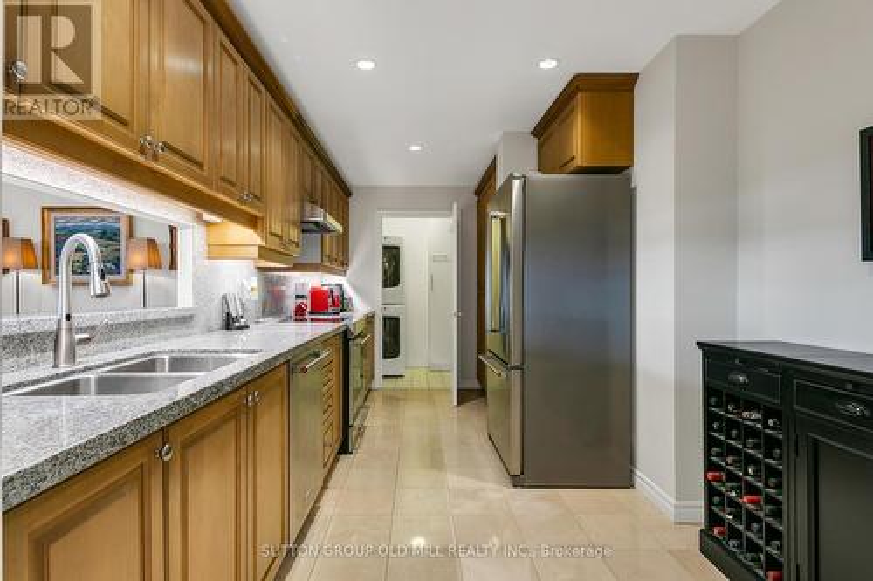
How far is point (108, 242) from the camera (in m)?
1.954
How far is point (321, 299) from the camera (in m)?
4.879
